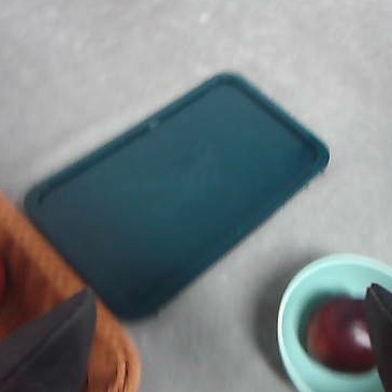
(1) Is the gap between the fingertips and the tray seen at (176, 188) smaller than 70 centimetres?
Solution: Yep
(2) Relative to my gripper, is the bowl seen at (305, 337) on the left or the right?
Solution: right
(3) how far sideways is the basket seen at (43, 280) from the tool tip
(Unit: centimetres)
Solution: left: 13.4
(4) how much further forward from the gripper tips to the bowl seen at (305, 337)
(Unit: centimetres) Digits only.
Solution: 22.2
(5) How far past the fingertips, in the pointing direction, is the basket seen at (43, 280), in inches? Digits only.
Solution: 7.7
